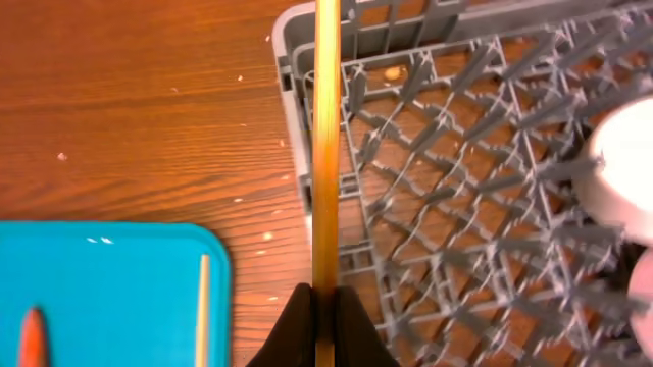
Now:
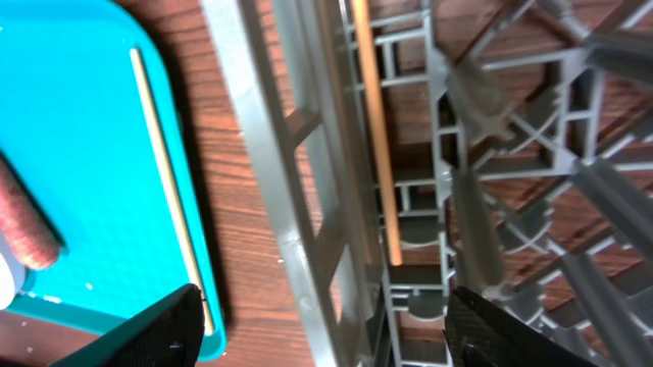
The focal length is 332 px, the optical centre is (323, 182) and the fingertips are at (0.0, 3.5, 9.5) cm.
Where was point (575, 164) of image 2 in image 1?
[450, 310]
